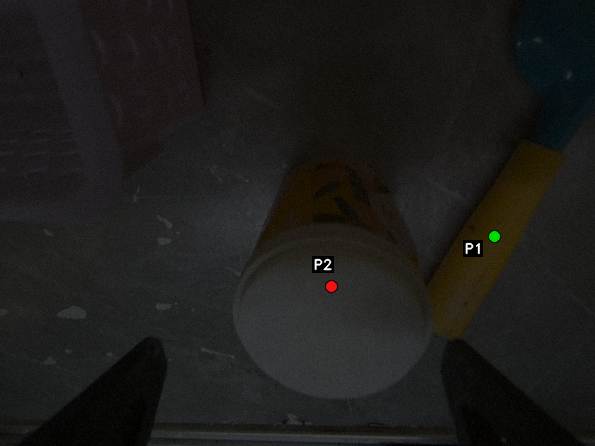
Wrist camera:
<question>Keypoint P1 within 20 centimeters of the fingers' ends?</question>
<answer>Yes</answer>
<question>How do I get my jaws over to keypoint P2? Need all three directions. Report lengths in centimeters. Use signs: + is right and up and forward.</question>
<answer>[1.0, 2.2, 0.6]</answer>
